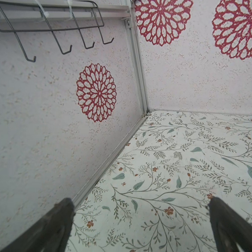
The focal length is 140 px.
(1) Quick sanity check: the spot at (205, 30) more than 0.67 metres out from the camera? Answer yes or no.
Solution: no
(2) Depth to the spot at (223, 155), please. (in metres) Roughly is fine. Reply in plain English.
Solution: The depth of the spot at (223, 155) is 0.34 metres.
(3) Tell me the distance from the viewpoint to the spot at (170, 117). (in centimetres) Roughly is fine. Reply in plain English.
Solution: Along the camera's viewing axis, the spot at (170, 117) is 56 centimetres out.
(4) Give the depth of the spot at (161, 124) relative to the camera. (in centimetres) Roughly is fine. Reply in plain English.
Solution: In this image, the depth of the spot at (161, 124) is roughly 53 centimetres.
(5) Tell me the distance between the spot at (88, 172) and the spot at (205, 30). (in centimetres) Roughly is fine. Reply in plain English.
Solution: Going straight from the spot at (88, 172) to the spot at (205, 30) covers 57 centimetres.
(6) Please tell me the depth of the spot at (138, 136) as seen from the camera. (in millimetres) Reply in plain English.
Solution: Looking through the camera, the spot at (138, 136) is about 509 millimetres away.
